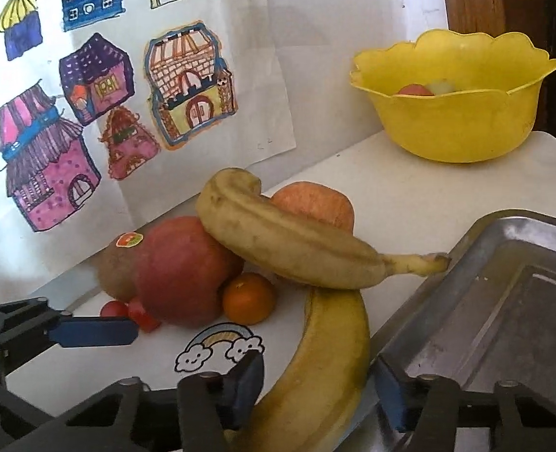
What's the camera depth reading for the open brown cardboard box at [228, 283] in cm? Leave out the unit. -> no open brown cardboard box in view
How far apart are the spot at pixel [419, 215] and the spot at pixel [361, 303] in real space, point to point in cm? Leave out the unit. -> 14.5
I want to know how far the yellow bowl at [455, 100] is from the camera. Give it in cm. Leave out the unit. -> 25.6
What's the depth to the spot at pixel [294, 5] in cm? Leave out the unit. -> 33.5
